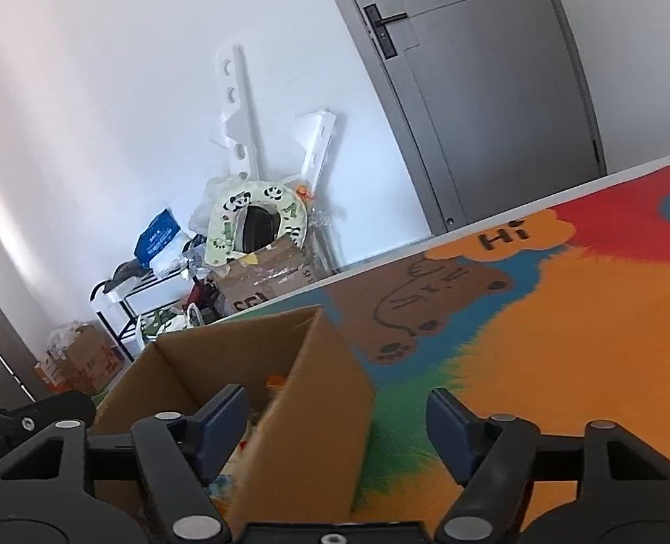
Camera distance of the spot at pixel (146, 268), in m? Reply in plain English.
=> Relative to the camera, the spot at pixel (146, 268) sits at a depth of 2.030 m.
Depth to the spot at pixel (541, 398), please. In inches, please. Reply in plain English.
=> The distance from the camera to the spot at pixel (541, 398) is 10.7 in.
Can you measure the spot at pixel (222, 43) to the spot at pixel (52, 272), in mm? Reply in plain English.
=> In the real scene, the spot at pixel (222, 43) and the spot at pixel (52, 272) are separated by 1570 mm, point to point.
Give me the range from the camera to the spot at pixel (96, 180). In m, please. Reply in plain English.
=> Relative to the camera, the spot at pixel (96, 180) sits at a depth of 1.992 m.
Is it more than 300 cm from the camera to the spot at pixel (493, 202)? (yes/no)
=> No
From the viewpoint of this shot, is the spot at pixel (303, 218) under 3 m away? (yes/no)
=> Yes
